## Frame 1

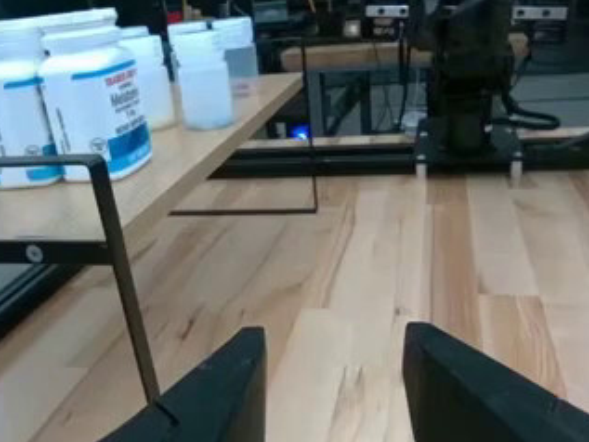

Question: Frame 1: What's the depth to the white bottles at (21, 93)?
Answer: 28.6cm.

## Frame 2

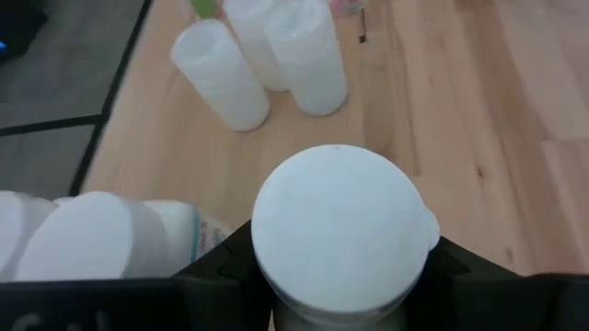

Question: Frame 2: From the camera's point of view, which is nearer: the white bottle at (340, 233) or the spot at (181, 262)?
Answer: The white bottle at (340, 233).

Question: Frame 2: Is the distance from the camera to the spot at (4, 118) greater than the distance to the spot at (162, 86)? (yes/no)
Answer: Yes.

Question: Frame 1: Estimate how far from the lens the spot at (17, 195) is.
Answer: 29.6cm.

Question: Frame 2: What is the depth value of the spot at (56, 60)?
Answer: 226.8cm.

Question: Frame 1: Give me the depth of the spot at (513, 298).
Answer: 44.7cm.

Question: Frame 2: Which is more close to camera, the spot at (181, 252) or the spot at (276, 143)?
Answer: The spot at (181, 252).

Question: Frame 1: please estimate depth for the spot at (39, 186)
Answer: 30.6cm.

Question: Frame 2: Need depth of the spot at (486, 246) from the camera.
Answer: 25.5cm.

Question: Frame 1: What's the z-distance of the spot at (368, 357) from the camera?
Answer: 39.5cm.

